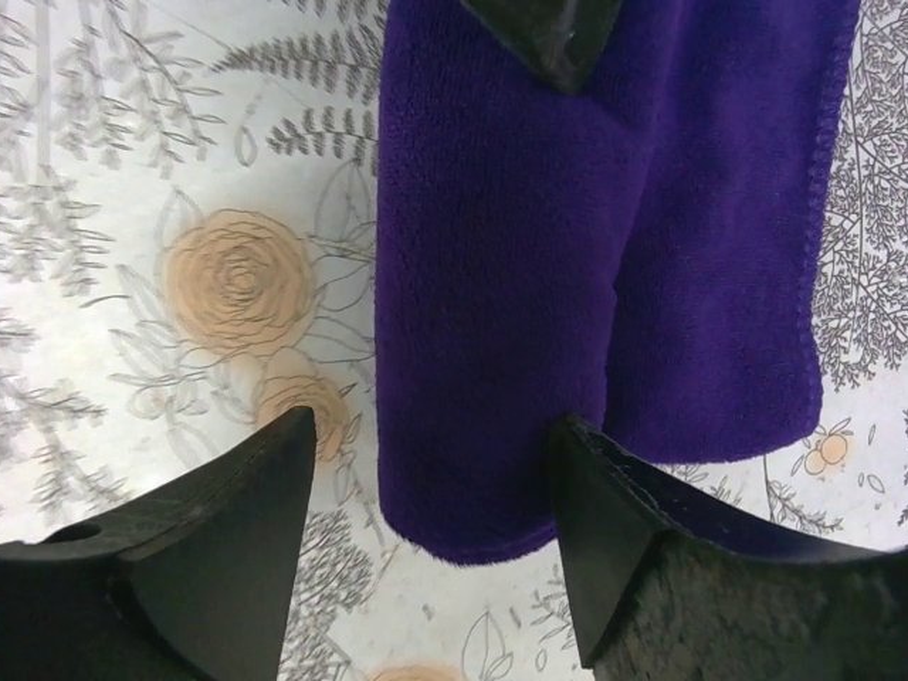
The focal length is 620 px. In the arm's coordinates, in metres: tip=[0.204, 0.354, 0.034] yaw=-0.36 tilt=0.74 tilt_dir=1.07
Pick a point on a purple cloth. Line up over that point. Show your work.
Purple cloth: pixel (599, 233)
Spot straight below the gripper: (427, 419)
Offset right in the picture ≈ 0.036 m
Offset up in the picture ≈ 0.043 m
Picture right, in the arm's axes = (cos(yaw), sin(yaw)) = (cos(-0.36), sin(-0.36)) = (0.936, -0.352)
Picture up, in the arm's axes = (-sin(yaw), cos(yaw)) = (0.352, 0.936)
Move = offset right × picture right + offset up × picture up = 0.036 × (0.936, -0.352) + 0.043 × (0.352, 0.936) = (0.049, 0.028) m
New position = tip + move = (0.204, 0.354) + (0.049, 0.028) = (0.253, 0.382) m
Length of the move = √(0.049² + 0.028²) = 0.056 m
Lined up to begin with (within 0.02 m)? 0.056 ≥ 0.02, so no
